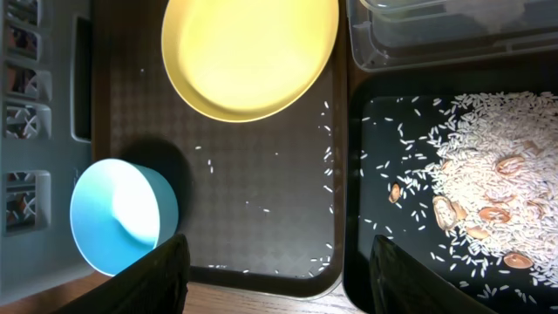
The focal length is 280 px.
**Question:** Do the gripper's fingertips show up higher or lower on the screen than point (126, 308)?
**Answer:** higher

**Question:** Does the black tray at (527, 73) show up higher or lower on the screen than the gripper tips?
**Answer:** higher

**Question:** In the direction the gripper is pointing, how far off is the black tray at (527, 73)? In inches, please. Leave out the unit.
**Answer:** 6.0

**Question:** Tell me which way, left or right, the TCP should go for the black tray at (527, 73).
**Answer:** right

